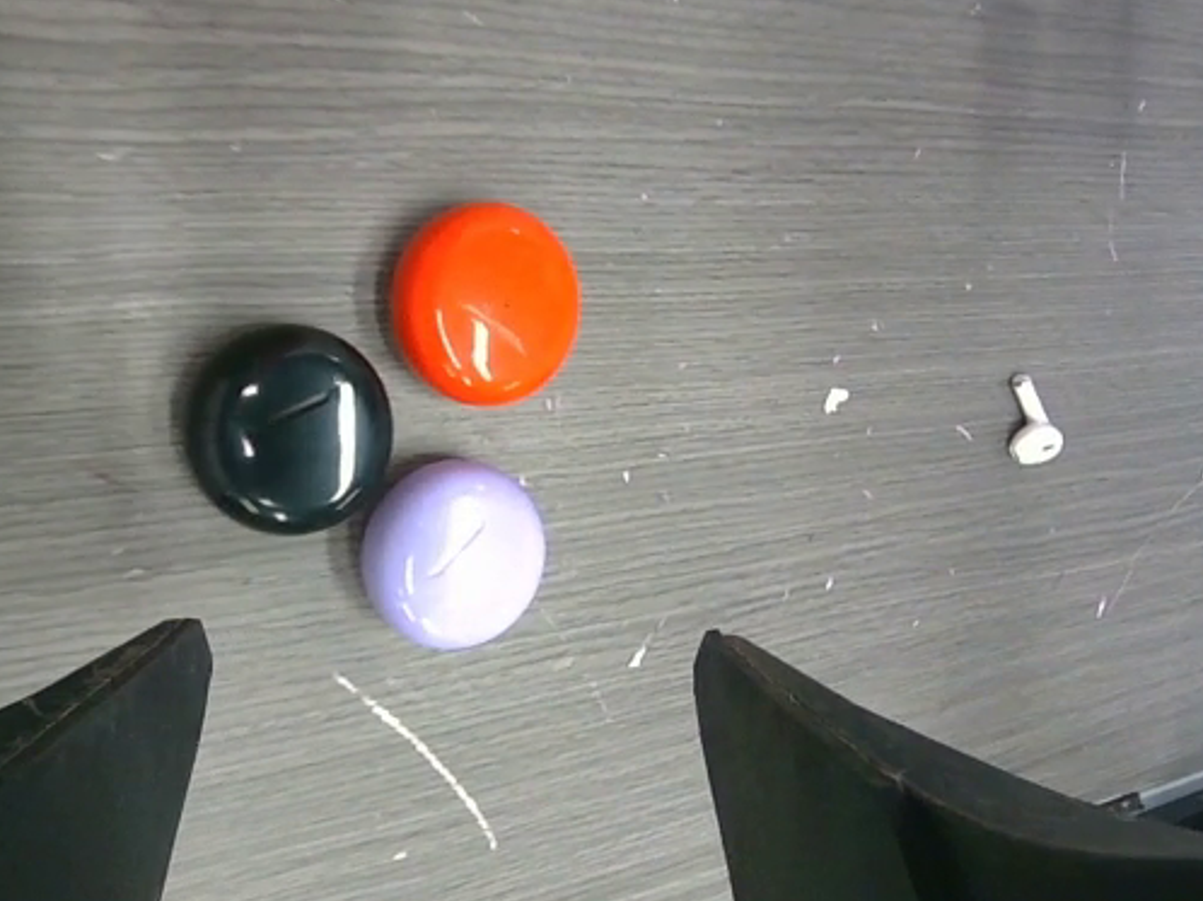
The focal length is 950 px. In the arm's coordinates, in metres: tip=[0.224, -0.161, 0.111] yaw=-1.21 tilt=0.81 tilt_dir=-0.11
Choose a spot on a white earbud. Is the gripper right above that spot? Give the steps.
White earbud: pixel (1037, 440)
Where the gripper would land: (278, 536)
Offset right in the picture ≈ 0.274 m
Offset up in the picture ≈ 0.018 m
Picture right, in the arm's axes = (cos(yaw), sin(yaw)) = (cos(-1.21), sin(-1.21)) = (0.353, -0.936)
Picture up, in the arm's axes = (-sin(yaw), cos(yaw)) = (0.936, 0.353)
Move = offset right * picture right + offset up * picture up = 0.274 * (0.353, -0.936) + 0.018 * (0.936, 0.353) = (0.114, -0.250) m
New position = tip + move = (0.224, -0.161) + (0.114, -0.250) = (0.338, -0.411) m
Distance to move = sqrt(0.114^2 + (-0.250)^2) = 0.275 m
Lined up (within 0.02 m)? 0.275 >= 0.02, so no
